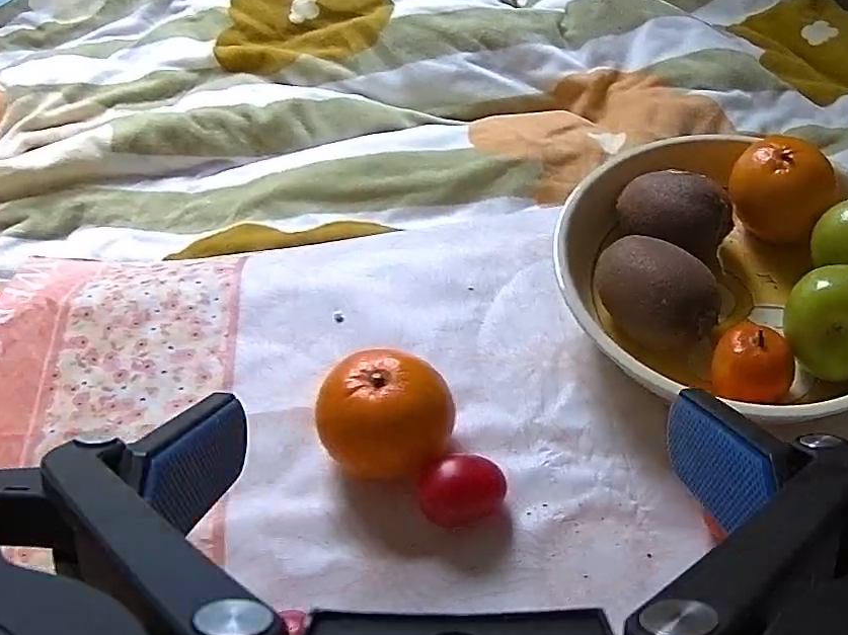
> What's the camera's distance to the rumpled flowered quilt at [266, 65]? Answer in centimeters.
The rumpled flowered quilt at [266, 65] sits about 92.2 centimeters away.
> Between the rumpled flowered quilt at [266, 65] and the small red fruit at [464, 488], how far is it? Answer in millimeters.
It's about 753 millimeters.
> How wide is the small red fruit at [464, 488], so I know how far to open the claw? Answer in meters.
About 0.036 meters, judging by the image.
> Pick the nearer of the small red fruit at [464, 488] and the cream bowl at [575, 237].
The small red fruit is closer.
